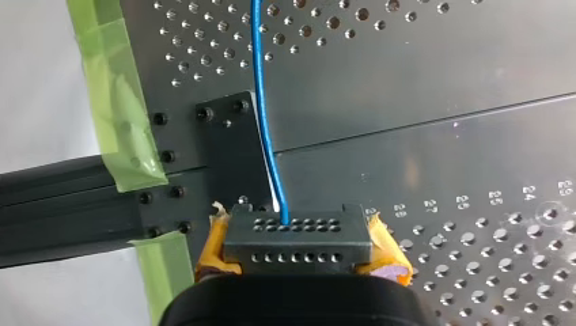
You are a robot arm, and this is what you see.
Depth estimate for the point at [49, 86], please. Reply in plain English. About 35.9 centimeters.
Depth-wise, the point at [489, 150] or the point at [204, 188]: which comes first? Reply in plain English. That's the point at [489, 150].
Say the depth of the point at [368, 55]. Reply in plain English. The camera is 27.7 centimeters from the point at [368, 55].
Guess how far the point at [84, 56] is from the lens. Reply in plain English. About 34.4 centimeters from the camera.
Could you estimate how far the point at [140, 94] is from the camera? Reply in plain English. Approximately 33.2 centimeters.
